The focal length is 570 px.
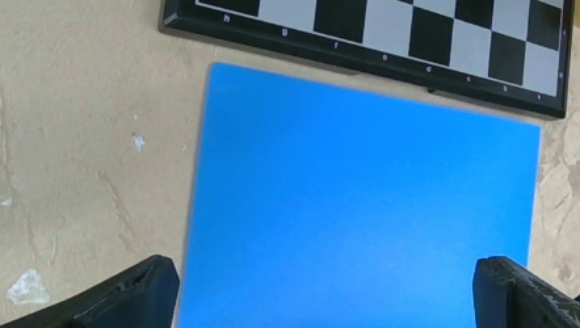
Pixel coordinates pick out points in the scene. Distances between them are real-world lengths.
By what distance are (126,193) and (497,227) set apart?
0.23 m

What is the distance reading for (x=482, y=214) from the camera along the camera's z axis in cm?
36.2

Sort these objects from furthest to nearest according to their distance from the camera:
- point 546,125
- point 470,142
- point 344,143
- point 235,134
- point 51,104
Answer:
point 546,125
point 470,142
point 344,143
point 235,134
point 51,104

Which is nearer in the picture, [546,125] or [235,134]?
[235,134]

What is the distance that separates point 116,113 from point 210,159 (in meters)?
0.05

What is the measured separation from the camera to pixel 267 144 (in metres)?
0.32

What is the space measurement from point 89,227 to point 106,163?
1.26 inches

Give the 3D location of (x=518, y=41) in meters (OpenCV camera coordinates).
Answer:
(0.156, -0.084, 0.368)

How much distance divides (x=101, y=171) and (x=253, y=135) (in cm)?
7.9

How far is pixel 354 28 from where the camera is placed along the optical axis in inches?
12.68

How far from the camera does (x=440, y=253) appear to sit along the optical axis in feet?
1.15

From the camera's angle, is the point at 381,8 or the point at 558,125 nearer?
the point at 381,8

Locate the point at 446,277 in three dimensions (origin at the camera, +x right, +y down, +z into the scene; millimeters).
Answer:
(101, 73, 352)

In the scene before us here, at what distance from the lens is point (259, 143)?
1.030 feet

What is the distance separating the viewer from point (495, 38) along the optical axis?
36.0 cm

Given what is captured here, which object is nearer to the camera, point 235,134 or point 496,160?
point 235,134

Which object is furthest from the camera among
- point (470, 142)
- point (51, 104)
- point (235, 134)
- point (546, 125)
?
point (546, 125)

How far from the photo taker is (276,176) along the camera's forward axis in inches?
12.48

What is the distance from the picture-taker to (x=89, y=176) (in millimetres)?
287

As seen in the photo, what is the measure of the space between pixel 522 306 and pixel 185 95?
0.744 feet

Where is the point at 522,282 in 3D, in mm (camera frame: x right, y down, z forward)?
(50, 25, 115)

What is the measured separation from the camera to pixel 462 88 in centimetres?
35.1

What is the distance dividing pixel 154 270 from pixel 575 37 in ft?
1.29
